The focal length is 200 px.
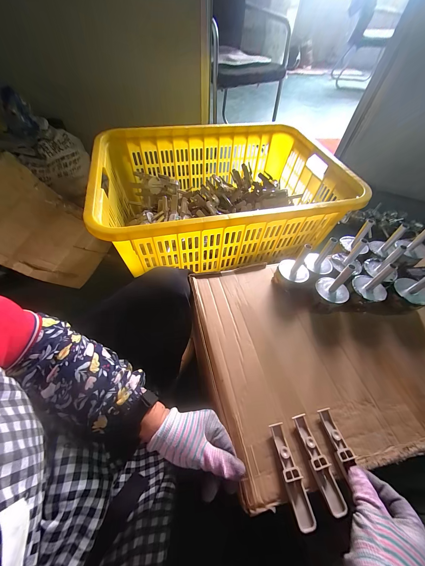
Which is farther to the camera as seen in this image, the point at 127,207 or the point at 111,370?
the point at 127,207

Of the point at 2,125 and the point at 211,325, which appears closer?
the point at 211,325

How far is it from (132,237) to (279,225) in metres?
0.42

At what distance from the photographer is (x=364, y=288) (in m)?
0.40

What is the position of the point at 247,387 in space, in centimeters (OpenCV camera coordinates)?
(5.4, 16.3, 31.6)

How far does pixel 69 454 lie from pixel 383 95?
1.76 m

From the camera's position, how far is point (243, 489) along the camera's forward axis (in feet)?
0.82

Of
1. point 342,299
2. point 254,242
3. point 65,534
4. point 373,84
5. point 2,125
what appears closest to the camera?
point 65,534

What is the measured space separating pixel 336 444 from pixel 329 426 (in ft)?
0.07

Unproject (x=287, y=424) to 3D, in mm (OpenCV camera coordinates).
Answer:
(107, 203, 291)

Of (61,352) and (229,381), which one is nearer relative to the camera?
(61,352)

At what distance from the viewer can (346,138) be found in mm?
1261

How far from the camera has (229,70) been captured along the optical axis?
3.494ft

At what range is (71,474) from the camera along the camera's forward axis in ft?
0.80

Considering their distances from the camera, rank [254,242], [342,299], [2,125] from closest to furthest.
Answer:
[342,299]
[254,242]
[2,125]

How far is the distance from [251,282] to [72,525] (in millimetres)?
427

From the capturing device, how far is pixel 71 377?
0.873ft

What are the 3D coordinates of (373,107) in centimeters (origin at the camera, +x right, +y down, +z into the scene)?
(86.6, -94.5, 109.2)

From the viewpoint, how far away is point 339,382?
1.089ft

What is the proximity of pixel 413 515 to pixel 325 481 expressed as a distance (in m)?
0.08

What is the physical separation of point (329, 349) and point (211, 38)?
1706 mm

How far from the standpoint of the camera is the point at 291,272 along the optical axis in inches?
16.62

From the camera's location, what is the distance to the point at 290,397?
31.4cm
